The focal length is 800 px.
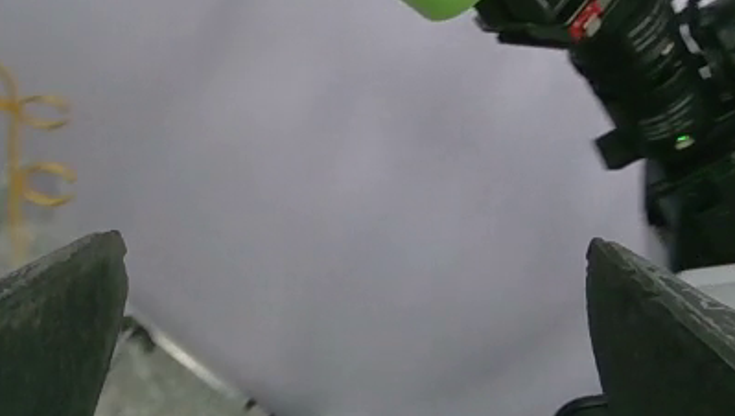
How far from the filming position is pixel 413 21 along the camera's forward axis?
2.568 ft

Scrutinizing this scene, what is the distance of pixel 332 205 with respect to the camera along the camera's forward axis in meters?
0.88

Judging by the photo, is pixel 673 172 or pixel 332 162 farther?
pixel 332 162

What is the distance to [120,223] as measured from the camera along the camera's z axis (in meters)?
0.93

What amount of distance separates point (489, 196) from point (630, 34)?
45.7 centimetres

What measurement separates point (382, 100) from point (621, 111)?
42.4 cm

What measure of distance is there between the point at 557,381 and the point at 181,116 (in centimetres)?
51.4

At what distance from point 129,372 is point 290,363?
192 mm

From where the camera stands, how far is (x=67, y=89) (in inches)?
35.74

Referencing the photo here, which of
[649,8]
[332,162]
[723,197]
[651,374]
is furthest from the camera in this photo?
[332,162]

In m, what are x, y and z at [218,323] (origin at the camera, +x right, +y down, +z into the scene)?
(-0.180, 0.138, 0.977)

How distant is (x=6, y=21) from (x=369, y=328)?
542 millimetres

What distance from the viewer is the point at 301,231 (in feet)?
2.97

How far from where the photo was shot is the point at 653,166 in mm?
457

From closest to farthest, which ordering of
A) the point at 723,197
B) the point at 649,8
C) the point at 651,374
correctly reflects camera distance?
the point at 651,374, the point at 649,8, the point at 723,197

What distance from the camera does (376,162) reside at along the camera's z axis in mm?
850

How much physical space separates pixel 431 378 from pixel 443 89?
1.134ft

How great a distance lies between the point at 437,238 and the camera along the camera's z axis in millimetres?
867

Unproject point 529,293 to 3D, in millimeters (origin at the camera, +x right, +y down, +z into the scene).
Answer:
(176, 92, 867)

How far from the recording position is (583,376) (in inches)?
35.02

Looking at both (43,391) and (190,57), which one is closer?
(43,391)

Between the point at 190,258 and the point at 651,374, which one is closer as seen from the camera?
the point at 651,374

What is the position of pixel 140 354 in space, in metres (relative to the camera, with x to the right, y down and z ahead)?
(-0.253, 0.163, 0.905)
